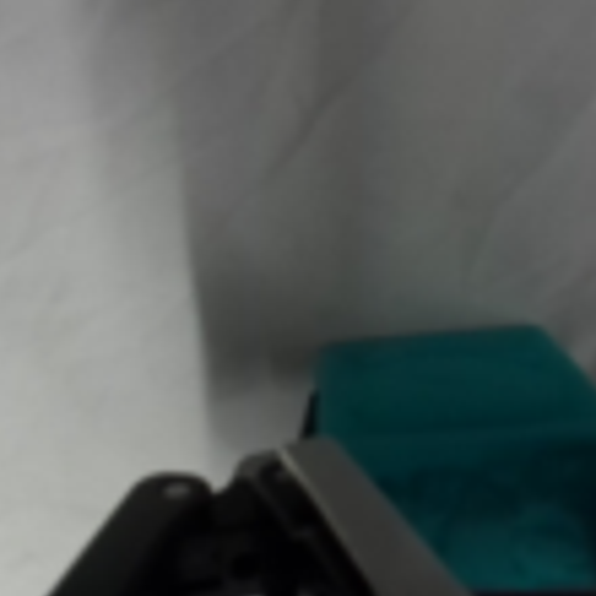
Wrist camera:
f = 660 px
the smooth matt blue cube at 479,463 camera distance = 11.3 centimetres
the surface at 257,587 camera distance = 10.8 centimetres
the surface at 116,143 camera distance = 14.8 centimetres
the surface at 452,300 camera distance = 15.1 centimetres
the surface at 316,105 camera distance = 14.3 centimetres
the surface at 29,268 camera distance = 15.6 centimetres
